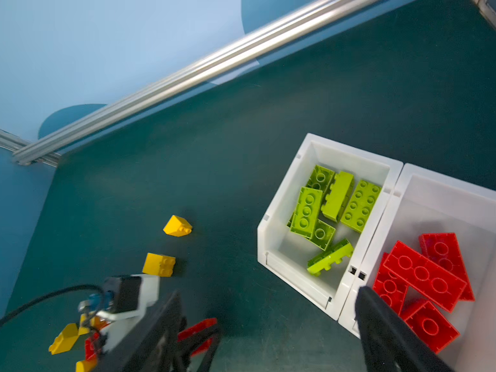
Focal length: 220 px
Toward the studded yellow lego at pixel (67, 338): does the red lego at pixel (435, 283) go closer to the camera or farther from the camera?
[1] closer
[2] farther
Answer: 2
Is the 3 inches finger gap wide enough to fit the red lego at pixel (435, 283)?
[1] No
[2] Yes
Answer: 2
Does the red lego at pixel (435, 283) have to move left or right to be centred horizontally in the picture?
[1] left
[2] right
Answer: 1
Relative to the studded yellow lego at pixel (67, 338), is the red lego at pixel (435, 283) on the left or the right in the image?
[1] left
[2] right
Answer: 2
